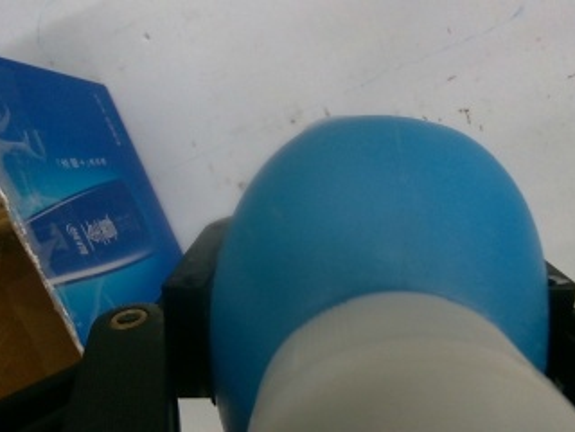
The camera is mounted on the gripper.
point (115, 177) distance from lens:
13in.
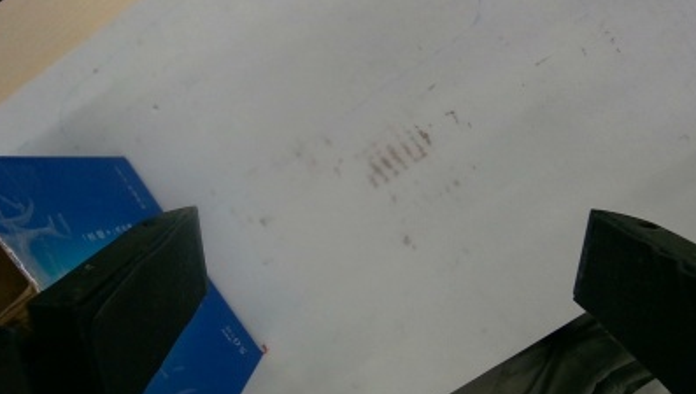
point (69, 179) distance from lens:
12in.
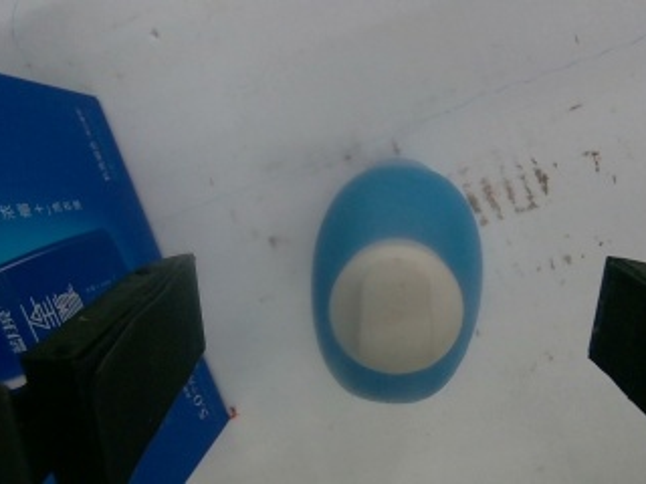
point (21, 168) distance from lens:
9in.
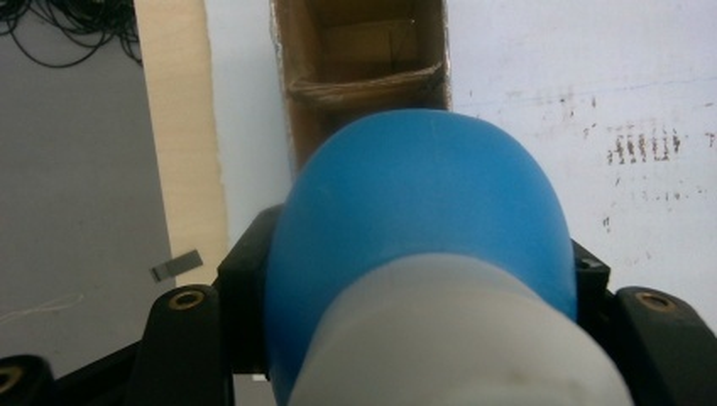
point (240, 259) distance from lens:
4in.
